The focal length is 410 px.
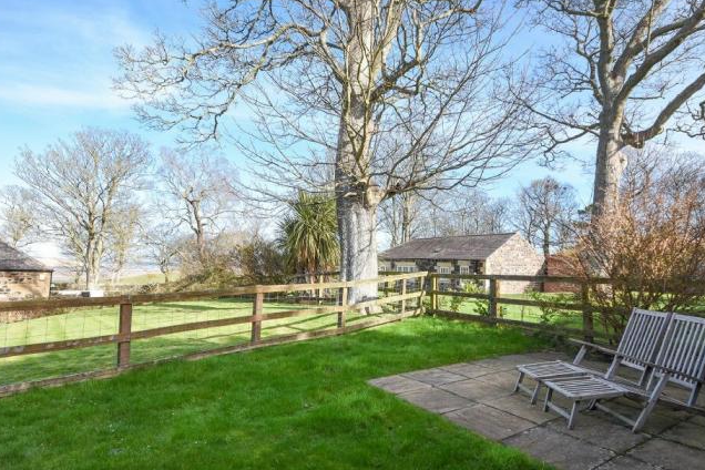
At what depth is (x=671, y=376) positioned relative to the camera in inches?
137

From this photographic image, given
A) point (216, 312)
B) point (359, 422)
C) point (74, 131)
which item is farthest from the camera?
point (74, 131)

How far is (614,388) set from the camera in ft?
11.1

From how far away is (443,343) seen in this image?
660cm

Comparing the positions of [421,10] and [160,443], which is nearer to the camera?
[160,443]

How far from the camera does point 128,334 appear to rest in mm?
4971

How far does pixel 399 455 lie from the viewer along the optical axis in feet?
9.61

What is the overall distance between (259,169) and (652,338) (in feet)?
21.7

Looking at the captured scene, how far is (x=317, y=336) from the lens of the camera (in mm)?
7118

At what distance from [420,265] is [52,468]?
28.3 meters

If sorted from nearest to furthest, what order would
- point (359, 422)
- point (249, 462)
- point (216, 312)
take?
point (249, 462) → point (359, 422) → point (216, 312)

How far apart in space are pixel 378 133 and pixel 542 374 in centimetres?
566

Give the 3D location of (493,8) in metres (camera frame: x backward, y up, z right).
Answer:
(-6.93, 3.91, 2.44)

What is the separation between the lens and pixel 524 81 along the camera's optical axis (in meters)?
7.37

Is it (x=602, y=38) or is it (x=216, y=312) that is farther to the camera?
(x=216, y=312)

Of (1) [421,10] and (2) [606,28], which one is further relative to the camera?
(2) [606,28]

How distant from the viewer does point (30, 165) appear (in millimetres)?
25435

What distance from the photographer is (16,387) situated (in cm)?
432

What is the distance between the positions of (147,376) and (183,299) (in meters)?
1.22

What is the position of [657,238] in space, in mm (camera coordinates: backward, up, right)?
(-4999, -48, 3805)

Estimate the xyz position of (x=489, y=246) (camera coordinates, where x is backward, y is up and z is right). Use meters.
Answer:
(-27.29, -0.79, 9.26)

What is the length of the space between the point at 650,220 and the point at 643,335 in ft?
6.23

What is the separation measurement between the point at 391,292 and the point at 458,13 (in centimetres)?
747
